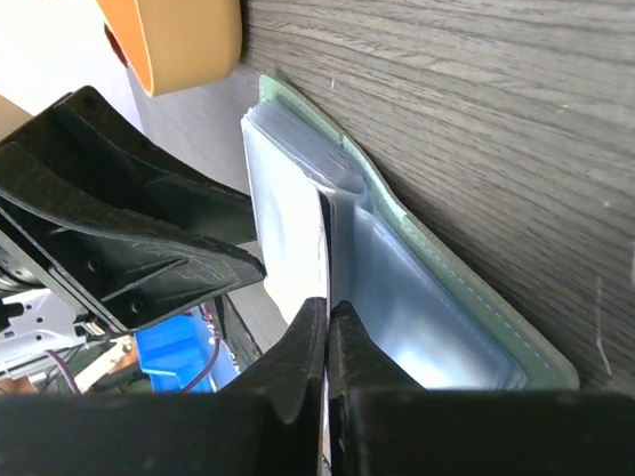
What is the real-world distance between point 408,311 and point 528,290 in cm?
4.2

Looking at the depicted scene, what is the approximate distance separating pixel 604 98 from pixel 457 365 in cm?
7.6

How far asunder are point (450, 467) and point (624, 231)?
0.225ft

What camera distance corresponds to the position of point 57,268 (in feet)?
0.758

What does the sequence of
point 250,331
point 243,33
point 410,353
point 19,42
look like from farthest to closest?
point 19,42
point 250,331
point 243,33
point 410,353

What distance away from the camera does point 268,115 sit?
0.592 feet

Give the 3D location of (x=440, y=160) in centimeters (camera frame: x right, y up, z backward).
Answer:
(3.0, 1.9, -12.1)

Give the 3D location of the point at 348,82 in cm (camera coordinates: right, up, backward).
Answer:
(1.0, 4.7, -15.0)

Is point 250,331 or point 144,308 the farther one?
point 250,331

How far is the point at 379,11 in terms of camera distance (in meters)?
0.124

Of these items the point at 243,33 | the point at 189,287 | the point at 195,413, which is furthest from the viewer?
the point at 189,287

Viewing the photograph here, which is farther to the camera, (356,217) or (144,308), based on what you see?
(144,308)

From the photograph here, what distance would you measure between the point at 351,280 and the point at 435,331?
3.8 centimetres

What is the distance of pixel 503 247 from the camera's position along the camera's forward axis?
0.359 feet

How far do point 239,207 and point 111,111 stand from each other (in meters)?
0.081

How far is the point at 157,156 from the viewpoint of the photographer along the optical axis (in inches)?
9.81

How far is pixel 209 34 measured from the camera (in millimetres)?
200

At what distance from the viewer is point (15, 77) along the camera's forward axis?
0.702 meters

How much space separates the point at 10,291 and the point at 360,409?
30.0 centimetres

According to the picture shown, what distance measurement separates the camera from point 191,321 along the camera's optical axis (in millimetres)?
968

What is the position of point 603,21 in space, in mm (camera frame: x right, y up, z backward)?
(44, 33, -74)

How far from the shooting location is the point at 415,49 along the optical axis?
0.382 ft

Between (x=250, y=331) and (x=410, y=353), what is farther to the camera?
(x=250, y=331)
